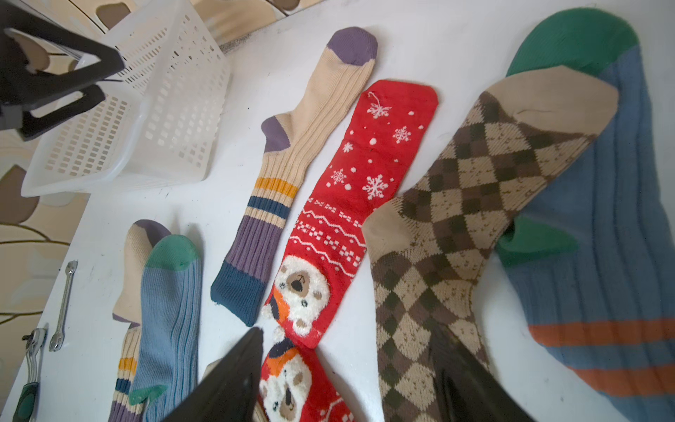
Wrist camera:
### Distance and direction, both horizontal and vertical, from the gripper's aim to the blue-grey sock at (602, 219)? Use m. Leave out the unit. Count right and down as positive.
(0.151, -0.022)

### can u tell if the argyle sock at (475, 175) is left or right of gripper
right

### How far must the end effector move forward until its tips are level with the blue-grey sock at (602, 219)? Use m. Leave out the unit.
0.058

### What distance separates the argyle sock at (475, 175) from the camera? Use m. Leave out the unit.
0.173

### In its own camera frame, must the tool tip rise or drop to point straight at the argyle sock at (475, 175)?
up

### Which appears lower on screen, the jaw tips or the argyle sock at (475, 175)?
the jaw tips

